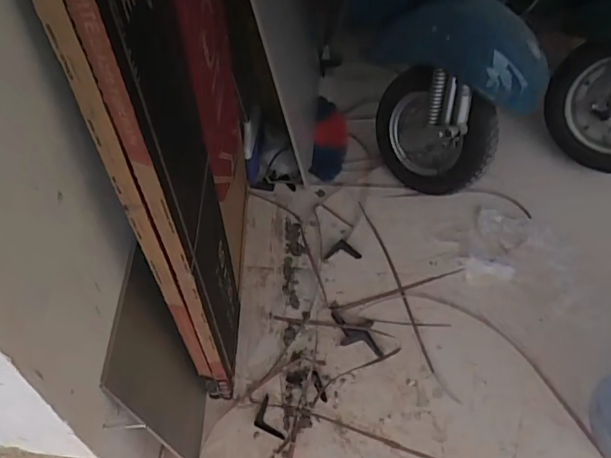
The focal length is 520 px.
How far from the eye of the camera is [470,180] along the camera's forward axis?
1.527 meters

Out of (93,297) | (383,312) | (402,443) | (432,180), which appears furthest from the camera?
(432,180)

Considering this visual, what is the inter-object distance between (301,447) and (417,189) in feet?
2.821

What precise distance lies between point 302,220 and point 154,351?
70.6 cm

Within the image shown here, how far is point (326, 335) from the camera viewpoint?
1.335 meters

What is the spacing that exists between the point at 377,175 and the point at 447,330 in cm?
57.5

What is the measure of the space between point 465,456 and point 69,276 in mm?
962

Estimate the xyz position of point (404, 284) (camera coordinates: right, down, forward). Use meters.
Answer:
(0.262, 0.149, 1.454)

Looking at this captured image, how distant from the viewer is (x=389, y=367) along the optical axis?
130.4cm

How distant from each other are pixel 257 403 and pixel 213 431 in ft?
0.393

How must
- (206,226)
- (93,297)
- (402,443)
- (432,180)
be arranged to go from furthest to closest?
(432,180), (402,443), (206,226), (93,297)

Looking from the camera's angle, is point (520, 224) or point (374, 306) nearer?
point (374, 306)

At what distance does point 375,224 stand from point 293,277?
314 mm

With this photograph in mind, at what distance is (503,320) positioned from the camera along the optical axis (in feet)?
4.622

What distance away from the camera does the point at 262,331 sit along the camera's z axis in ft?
4.380

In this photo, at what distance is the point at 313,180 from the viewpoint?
65.92 inches

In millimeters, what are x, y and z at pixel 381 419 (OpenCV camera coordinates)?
(170, 435, 1226)

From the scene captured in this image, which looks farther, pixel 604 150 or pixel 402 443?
pixel 604 150

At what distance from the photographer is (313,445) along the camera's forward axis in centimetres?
116.8

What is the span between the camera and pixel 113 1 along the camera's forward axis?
46.0 centimetres

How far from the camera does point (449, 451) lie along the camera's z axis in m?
1.203

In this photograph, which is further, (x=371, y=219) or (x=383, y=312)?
(x=371, y=219)

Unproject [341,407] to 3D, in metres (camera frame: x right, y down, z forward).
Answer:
(0.080, 0.412, 1.227)
